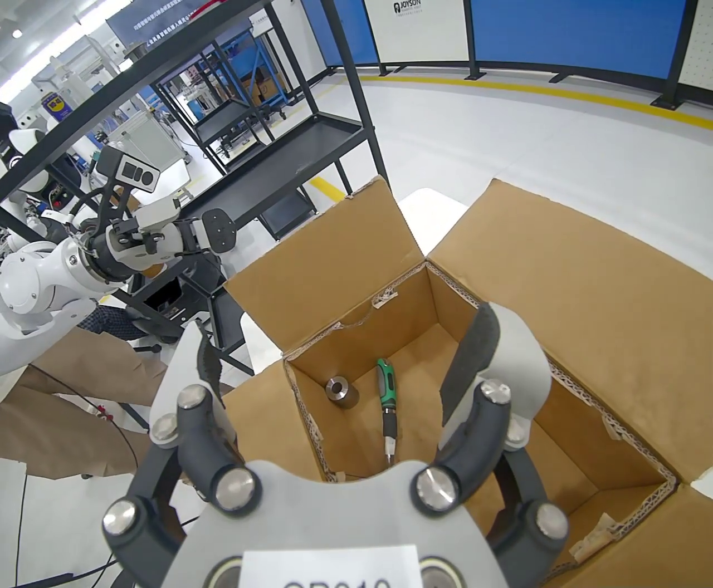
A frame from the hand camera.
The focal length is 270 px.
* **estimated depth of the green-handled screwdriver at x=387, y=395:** 39.8 cm
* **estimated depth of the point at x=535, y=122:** 163.3 cm
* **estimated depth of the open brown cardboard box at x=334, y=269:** 33.7 cm
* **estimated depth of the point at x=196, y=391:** 8.2 cm
